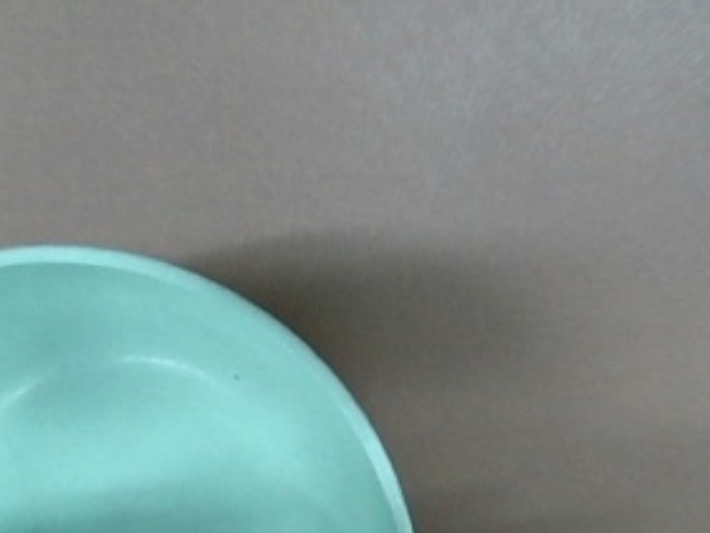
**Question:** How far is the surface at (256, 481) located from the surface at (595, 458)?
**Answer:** 80 mm

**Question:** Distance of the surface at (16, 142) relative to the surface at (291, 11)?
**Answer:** 71 mm

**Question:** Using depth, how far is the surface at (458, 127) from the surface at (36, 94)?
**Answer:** 99 mm

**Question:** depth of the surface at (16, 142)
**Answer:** 232 mm

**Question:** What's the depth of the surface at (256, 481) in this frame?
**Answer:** 230 mm

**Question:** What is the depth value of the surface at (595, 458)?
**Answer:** 230 mm

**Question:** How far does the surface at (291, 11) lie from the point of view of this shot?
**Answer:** 226 mm

